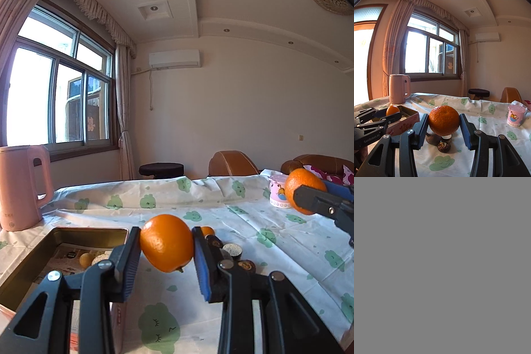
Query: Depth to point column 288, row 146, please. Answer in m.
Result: ~2.40 m
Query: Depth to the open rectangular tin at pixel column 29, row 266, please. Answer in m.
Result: ~0.16 m
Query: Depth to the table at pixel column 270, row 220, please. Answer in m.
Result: ~0.38 m
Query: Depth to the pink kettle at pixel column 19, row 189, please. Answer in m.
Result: ~0.29 m
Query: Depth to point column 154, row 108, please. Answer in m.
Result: ~2.55 m
